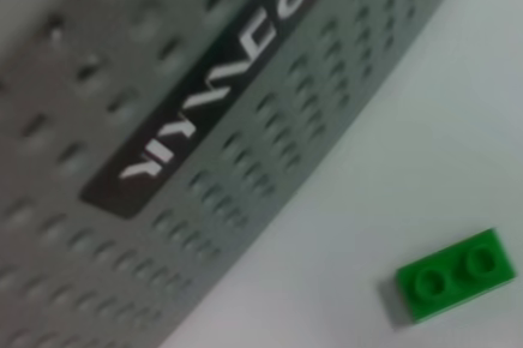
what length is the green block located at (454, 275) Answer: 32mm or so.
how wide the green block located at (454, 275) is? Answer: Best guess: 15mm.
